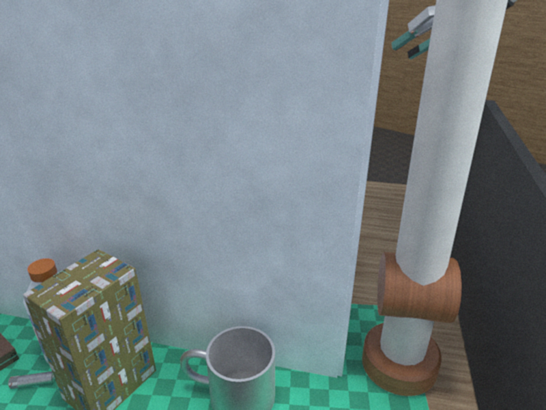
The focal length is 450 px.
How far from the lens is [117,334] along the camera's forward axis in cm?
49.7

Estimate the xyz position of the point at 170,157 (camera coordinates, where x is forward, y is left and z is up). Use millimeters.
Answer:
(457, 104, 48)

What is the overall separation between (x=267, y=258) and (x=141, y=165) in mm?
168

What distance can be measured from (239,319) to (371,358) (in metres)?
0.171

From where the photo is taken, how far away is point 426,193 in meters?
0.439

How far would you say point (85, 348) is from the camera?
46.3 cm

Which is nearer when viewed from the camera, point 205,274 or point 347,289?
point 347,289

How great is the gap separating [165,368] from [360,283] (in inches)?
12.83

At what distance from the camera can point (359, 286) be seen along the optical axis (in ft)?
2.359

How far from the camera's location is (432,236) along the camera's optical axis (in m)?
0.454

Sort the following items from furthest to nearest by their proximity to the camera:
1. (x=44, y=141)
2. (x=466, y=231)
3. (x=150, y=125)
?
(x=466, y=231) → (x=44, y=141) → (x=150, y=125)

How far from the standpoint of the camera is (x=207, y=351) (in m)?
0.507

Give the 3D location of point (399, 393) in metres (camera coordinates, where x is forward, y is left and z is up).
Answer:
(0.544, -0.154, -0.229)

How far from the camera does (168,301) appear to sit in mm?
569

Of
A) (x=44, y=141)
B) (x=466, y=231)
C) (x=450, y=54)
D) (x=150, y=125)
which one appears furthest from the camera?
(x=466, y=231)

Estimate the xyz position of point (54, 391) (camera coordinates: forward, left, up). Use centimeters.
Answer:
(55.4, 27.1, -23.0)

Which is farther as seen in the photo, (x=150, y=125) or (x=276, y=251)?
(x=276, y=251)

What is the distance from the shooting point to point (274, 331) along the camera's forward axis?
0.554 metres

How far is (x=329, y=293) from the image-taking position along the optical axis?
0.502m

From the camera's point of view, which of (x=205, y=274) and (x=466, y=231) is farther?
(x=466, y=231)

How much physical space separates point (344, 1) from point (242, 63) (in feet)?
0.324

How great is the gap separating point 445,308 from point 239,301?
233mm

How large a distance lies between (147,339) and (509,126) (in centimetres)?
67.3
